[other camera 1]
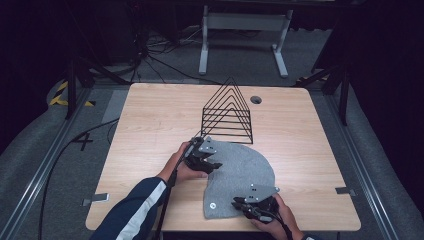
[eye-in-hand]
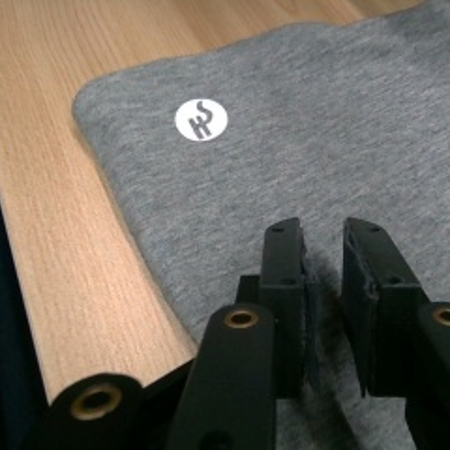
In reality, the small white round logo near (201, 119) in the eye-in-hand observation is 21 mm wide.
